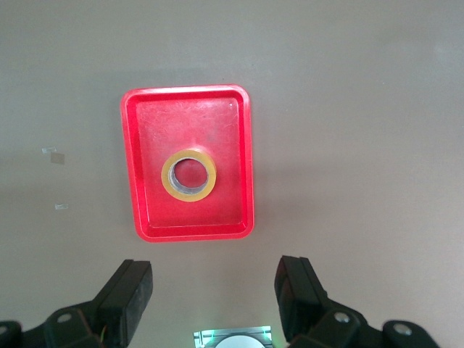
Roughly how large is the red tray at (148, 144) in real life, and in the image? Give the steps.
Physical size ≈ 33.0 cm
Edges: (184, 87), (191, 240)
Apparent size = √((191 − 184)² + (240 − 87)²) = 153 px
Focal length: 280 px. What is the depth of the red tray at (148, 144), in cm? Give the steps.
Depth = focal length × physical size / apparent size = 280 × 33.0 / 153 = 60.4 cm
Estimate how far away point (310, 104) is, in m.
0.60
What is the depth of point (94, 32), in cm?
56.4
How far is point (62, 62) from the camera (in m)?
0.58
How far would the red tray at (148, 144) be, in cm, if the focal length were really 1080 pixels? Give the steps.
Depth = focal length × physical size / apparent size = 1080 × 33.0 / 153 = 232.9 cm
